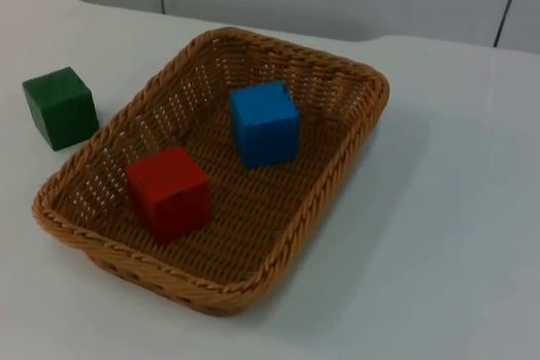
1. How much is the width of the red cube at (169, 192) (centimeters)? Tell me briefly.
Roughly 6.4 cm.
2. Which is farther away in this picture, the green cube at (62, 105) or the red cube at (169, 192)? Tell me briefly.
Farther: the green cube
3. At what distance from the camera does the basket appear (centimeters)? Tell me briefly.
It's about 42.2 cm away.
